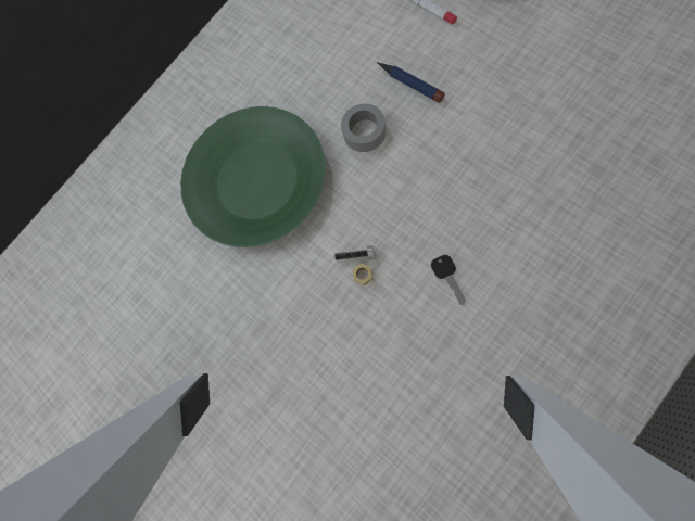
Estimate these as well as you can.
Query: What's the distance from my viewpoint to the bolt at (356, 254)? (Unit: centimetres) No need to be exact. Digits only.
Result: 41
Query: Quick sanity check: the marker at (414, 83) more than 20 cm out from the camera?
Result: Yes
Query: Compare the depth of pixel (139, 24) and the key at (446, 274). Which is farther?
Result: pixel (139, 24)
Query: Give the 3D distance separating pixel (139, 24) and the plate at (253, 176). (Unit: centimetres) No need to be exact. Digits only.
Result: 47
